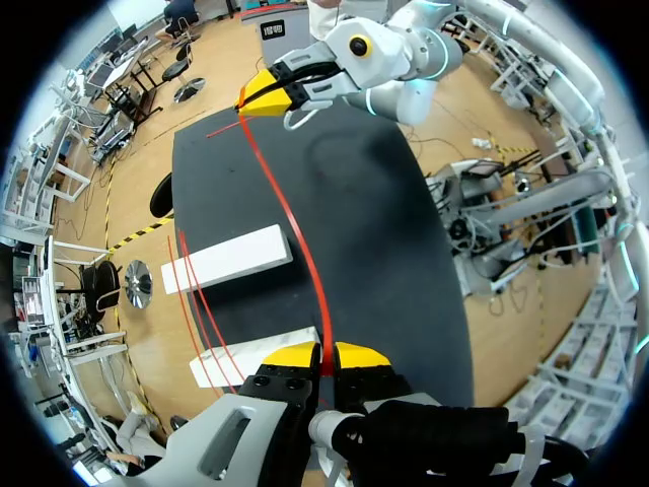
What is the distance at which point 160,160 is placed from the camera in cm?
128.8

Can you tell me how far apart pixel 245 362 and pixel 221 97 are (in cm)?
205.9

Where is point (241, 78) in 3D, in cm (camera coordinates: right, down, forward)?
(-83.0, -163.5, 141.9)

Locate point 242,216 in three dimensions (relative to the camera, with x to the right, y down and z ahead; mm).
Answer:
(-210, -83, 489)

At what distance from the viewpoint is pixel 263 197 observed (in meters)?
0.497

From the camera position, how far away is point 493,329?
126.1cm

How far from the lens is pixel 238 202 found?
492 millimetres

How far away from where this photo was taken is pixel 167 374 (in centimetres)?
110.3

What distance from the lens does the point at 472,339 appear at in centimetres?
124.7

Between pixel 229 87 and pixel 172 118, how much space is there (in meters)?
0.622

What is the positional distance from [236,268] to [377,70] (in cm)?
36.9

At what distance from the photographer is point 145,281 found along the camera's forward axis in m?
1.179

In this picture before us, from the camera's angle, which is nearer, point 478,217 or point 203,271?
point 203,271

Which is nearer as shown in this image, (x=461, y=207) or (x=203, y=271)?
(x=203, y=271)

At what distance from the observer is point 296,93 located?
16.5 centimetres

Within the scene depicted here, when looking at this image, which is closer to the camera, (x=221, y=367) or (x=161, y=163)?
(x=221, y=367)

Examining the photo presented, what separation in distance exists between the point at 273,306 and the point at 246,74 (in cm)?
216.5

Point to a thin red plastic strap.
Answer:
(295,223)
